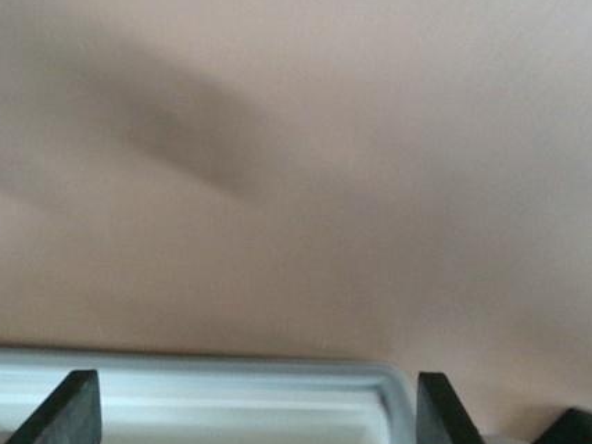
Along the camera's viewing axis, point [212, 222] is 26.2 cm out.
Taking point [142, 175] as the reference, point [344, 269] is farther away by 4.3 cm.
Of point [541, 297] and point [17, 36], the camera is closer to point [17, 36].
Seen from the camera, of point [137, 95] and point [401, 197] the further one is point [401, 197].
